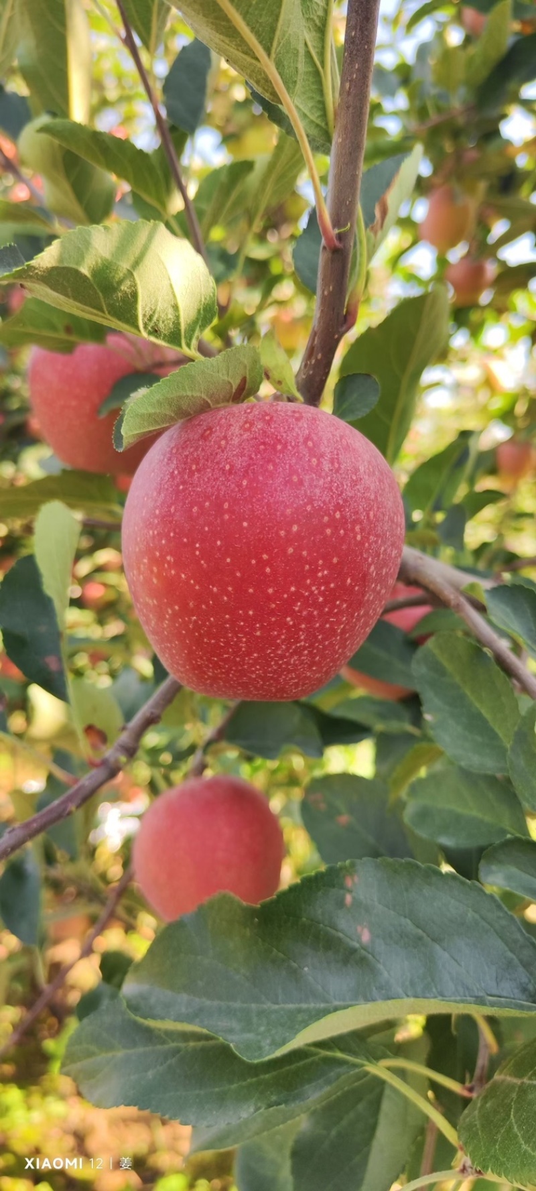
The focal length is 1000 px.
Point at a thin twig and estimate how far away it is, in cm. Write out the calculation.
Pixel: (208, 742)
Opposite edges: (189, 775), (235, 703)
Size in pixels = sqrt((235 - 189)**2 + (775 - 703)**2) = 85 px
True size ~ 3.1 cm
Distance from the camera = focal length * true size / size in pixels = 1000 * 3.1 / 85 = 36.5 cm
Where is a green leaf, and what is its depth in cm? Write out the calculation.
Pixel: (399, 363)
Opposite edges: (374, 444), (436, 286)
Size in pixels = sqrt((436 - 374)**2 + (444 - 286)**2) = 170 px
True size ~ 5.3 cm
Distance from the camera = focal length * true size / size in pixels = 1000 * 5.3 / 170 = 31.2 cm
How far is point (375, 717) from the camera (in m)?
0.34
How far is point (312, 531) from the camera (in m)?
0.20
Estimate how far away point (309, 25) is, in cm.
19.8
